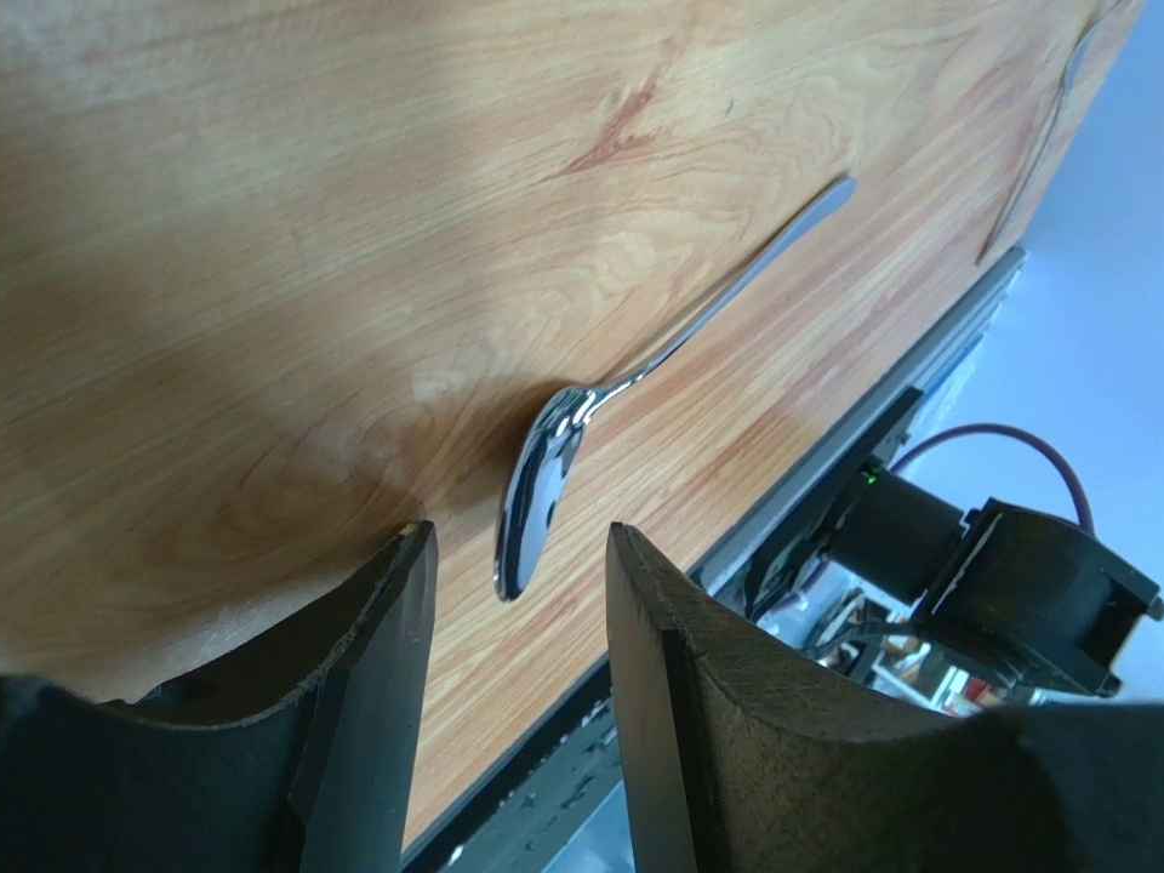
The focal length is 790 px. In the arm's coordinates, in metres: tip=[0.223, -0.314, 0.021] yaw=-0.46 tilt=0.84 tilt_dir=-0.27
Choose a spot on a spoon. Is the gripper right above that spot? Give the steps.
Spoon: at (552, 440)
Where the gripper would land: (459, 502)
Gap right in the image ≈ 0.020 m
Gap up in the image ≈ 0.007 m
Image right, in the arm's axes = (cos(yaw), sin(yaw)) = (cos(-0.46), sin(-0.46)) = (0.896, -0.444)
Image up, in the arm's axes = (-sin(yaw), cos(yaw)) = (0.444, 0.896)
Move = gap right × image right + gap up × image up = 0.020 × (0.896, -0.444) + 0.007 × (0.444, 0.896) = (0.021, -0.003) m
Goal = tip + move = (0.223, -0.314) + (0.021, -0.003) = (0.244, -0.317) m
Distance to move = √(0.021² + (-0.003)²) = 0.021 m
Lined up (within 0.02 m)? 0.021 ≥ 0.02, so no
